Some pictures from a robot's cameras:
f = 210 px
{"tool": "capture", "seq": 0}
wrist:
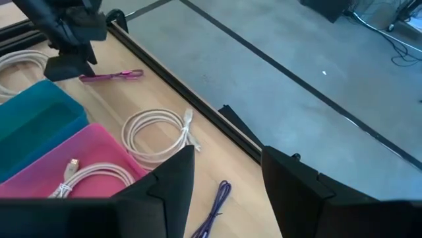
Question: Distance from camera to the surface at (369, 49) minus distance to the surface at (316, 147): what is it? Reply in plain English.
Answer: I'd say 0.66 m.

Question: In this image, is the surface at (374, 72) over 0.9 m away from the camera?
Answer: yep

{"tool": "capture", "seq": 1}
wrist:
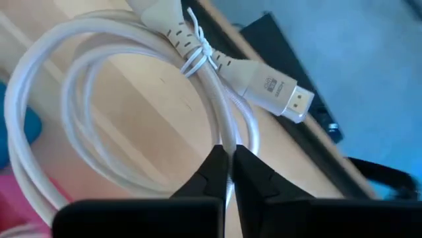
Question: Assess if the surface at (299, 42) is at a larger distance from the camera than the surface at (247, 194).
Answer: yep

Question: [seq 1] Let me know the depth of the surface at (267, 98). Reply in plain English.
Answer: 0.10 m.

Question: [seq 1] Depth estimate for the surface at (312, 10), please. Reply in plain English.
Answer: Somewhere near 1.16 m.

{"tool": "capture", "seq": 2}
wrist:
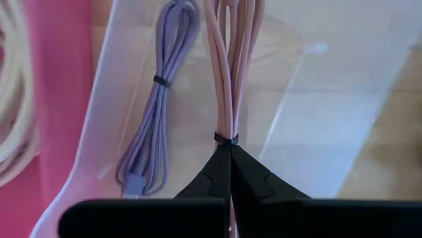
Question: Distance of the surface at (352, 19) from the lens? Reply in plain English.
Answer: Depth: 0.17 m.

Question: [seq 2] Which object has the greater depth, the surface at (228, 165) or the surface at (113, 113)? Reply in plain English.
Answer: The surface at (113, 113) is farther.

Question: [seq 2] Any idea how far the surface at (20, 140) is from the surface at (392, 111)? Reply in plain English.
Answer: Best guess: 0.29 m.

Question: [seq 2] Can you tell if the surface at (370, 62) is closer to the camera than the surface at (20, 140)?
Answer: nope

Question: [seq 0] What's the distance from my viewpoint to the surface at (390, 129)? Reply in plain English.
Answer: Close to 1.70 m.

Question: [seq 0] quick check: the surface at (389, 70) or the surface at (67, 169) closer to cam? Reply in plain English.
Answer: Closer: the surface at (67, 169)

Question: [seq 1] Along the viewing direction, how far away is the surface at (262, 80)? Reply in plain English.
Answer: The depth is 0.10 m.

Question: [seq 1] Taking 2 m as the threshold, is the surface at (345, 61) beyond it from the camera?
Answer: nope

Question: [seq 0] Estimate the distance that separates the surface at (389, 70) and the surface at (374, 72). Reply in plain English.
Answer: Just about 0.19 m.

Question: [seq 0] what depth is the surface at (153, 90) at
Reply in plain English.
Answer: It's roughly 0.55 m from the lens.

